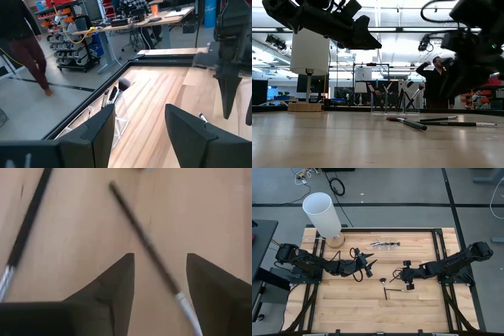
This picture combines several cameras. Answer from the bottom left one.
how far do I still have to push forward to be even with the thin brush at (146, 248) ~5.1 cm
